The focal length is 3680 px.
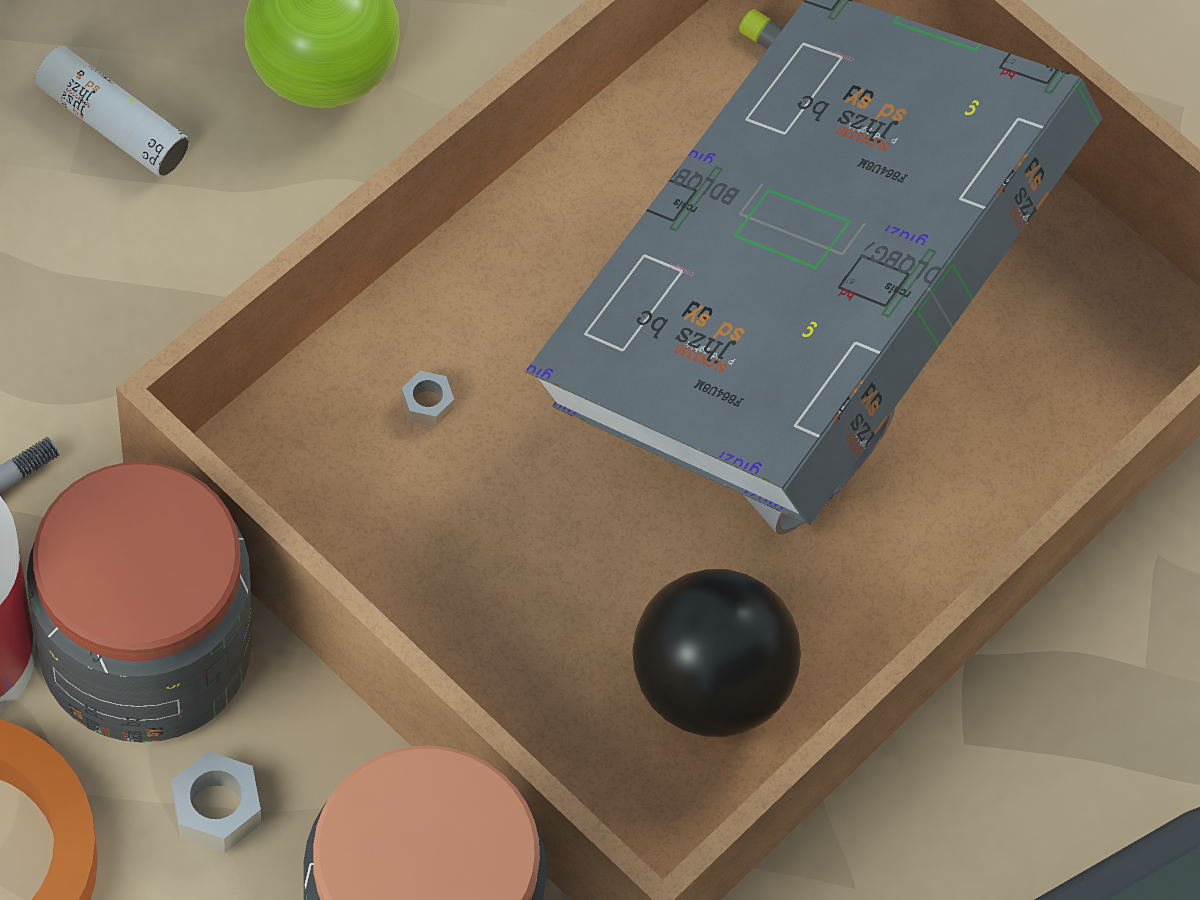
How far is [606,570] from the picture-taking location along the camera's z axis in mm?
1506

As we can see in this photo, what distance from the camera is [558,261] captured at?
1.57 m

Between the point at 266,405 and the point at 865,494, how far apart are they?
25.2 cm

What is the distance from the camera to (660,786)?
1467 millimetres

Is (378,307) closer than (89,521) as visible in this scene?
No

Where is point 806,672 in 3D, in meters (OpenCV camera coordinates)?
(0.084, 0.090, 1.493)

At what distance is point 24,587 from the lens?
1415mm

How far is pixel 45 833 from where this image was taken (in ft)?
4.73

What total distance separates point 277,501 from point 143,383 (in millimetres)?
91

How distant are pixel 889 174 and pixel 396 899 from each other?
357 mm

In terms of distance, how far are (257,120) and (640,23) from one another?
0.17 m

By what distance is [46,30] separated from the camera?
1.60m

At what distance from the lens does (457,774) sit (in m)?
1.32

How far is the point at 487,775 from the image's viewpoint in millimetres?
1319

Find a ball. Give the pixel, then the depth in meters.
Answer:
[716, 653], 1.425 meters

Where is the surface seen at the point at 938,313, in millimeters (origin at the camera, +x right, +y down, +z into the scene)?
(130, -53, 1415)

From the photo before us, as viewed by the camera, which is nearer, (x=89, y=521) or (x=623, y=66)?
(x=89, y=521)

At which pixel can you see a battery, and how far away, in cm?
(111, 111), 156.4 cm
